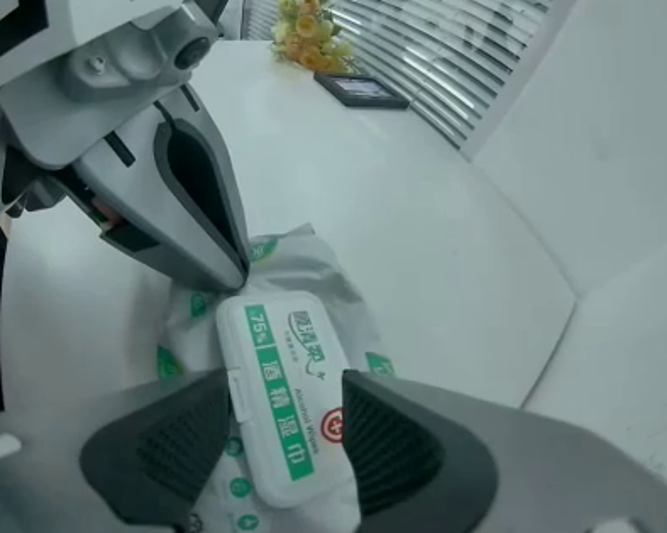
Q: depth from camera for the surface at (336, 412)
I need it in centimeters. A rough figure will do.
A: Approx. 12 centimeters.
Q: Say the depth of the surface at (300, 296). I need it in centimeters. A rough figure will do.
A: Approx. 14 centimeters.
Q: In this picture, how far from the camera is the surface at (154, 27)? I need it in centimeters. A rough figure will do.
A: Approx. 6 centimeters.
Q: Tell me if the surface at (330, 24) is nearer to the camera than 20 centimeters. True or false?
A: False.
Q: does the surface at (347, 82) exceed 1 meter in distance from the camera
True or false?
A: False.
